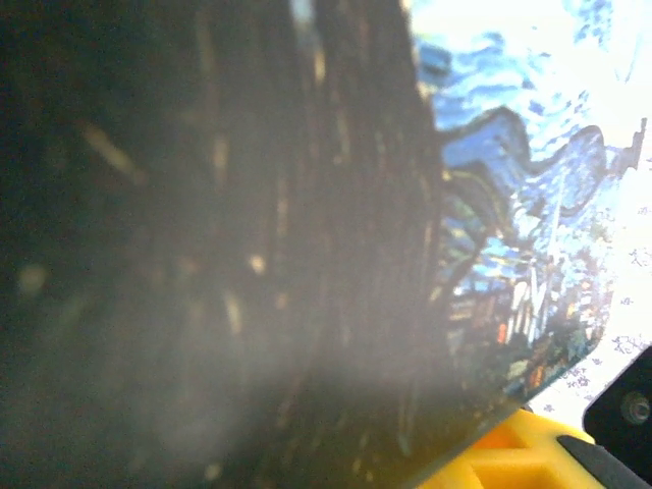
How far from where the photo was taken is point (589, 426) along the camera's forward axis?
13.4 cm

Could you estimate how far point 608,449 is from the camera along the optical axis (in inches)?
4.94

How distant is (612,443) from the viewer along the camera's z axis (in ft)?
0.409

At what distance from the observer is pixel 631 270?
500 mm

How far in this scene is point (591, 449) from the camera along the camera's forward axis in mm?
59

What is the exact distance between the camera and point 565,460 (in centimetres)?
5.6

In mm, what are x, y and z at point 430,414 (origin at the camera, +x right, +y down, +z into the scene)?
(13, 21, 50)

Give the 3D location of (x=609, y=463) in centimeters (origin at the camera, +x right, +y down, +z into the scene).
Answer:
(3.9, 3.1, 5.6)

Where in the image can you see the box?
[509,225]

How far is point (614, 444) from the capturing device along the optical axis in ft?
0.407

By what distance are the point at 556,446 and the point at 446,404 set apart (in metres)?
0.022

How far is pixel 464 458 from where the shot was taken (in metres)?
0.057
